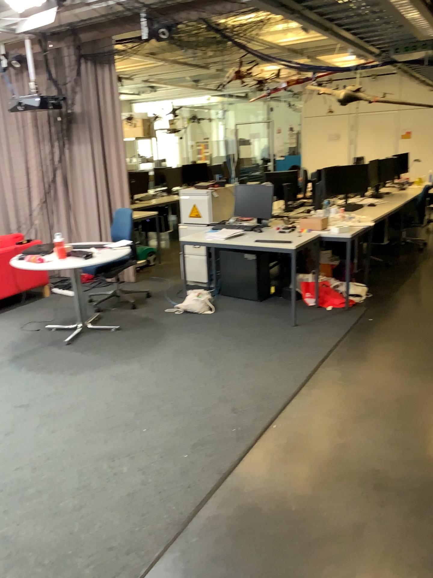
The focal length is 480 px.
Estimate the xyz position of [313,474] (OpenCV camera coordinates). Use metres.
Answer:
(0.48, 0.93, 2.34)

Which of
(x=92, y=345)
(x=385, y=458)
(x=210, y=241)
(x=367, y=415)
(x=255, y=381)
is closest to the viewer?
(x=385, y=458)

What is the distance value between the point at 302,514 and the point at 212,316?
2.60 meters

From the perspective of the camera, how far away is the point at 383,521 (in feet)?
6.68

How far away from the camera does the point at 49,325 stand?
4.48 metres

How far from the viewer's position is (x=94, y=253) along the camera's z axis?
4.23m

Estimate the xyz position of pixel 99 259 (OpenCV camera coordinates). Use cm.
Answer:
(-96, -19, 398)

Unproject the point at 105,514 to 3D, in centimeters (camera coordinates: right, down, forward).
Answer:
(-49, 104, 215)

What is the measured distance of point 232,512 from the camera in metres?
2.12

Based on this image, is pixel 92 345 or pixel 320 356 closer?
pixel 320 356

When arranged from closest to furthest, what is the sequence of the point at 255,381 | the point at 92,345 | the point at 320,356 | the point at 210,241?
the point at 255,381, the point at 320,356, the point at 92,345, the point at 210,241

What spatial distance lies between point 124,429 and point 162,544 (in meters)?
0.91

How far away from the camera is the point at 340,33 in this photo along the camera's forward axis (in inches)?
112

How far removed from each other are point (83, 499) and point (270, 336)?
2.16 meters

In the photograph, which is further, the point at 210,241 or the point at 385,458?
the point at 210,241

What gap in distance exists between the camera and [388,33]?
9.39ft

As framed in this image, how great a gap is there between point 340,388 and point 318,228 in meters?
2.00

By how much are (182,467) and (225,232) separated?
2.69 m

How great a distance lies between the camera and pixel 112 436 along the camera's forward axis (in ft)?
8.97

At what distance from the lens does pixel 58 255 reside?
4.15 m

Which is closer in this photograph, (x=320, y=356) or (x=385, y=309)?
(x=320, y=356)

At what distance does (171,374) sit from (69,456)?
3.39 feet

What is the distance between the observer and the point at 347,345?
3771 mm
